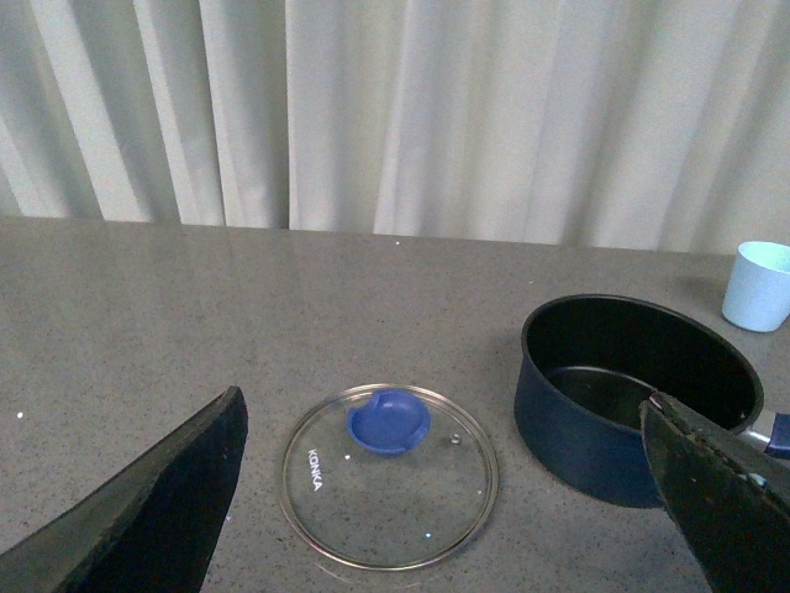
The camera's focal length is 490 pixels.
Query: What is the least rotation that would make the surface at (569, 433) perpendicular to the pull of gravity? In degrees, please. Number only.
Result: 82
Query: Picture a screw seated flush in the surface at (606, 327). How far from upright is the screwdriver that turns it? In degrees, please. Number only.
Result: 89
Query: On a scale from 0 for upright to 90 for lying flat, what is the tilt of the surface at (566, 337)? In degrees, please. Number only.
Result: 2
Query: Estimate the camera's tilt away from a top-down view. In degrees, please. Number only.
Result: 59
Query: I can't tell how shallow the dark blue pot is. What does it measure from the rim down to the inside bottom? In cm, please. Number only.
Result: 8.2
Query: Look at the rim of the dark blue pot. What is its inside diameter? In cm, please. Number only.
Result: 15.4
